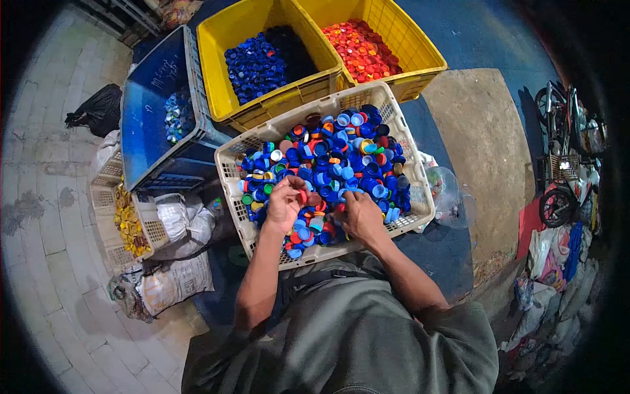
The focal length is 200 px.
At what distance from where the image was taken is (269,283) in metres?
0.384

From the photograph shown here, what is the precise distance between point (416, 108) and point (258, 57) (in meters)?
1.124

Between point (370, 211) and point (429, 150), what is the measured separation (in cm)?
116.2

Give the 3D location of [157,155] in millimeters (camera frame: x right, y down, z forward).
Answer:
(-664, -188, 685)

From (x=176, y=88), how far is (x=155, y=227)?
767 millimetres

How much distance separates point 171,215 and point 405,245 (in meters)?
1.423

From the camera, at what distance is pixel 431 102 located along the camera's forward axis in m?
1.226

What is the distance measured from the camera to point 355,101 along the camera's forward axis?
472mm

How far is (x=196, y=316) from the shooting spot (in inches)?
52.33

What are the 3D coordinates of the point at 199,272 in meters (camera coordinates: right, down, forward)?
(-0.796, 0.541, 1.248)

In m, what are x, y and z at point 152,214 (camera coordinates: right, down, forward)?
(-0.654, 0.068, 0.657)

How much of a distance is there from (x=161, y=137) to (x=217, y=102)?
445mm

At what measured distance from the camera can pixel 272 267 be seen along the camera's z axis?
391mm

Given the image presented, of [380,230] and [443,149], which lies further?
[443,149]

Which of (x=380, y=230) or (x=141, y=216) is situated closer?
(x=380, y=230)

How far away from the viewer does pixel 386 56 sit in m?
0.784

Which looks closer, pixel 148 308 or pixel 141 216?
pixel 141 216

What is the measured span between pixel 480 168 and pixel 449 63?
3.215 feet

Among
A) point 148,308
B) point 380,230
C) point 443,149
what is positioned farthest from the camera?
point 443,149

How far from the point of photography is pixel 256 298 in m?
0.364

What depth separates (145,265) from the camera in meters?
0.914

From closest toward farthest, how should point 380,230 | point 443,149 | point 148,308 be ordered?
point 380,230
point 148,308
point 443,149

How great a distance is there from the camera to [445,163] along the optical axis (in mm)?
1211
